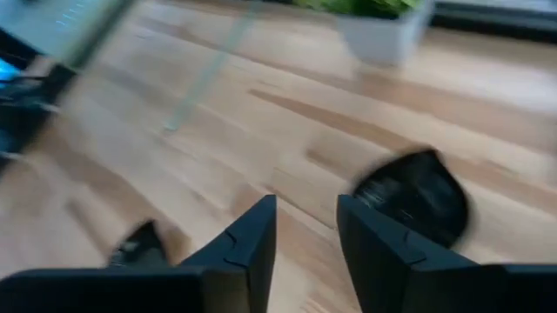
| depth at the spot at pixel [476, 130] (inches) | 9.4 |
| depth at the spot at pixel [59, 123] (inches) | 19.7 |
| depth at the spot at pixel [216, 172] (inches) | 12.9 |
| depth at the spot at pixel [290, 83] (inches) | 13.2 |
| depth at the spot at pixel [438, 53] (inches) | 10.9 |
| depth at the spot at pixel [448, 76] (inches) | 10.4 |
| straight-line distance the spot at pixel [290, 83] to the spot at pixel [438, 53] (inches) | 6.2 |
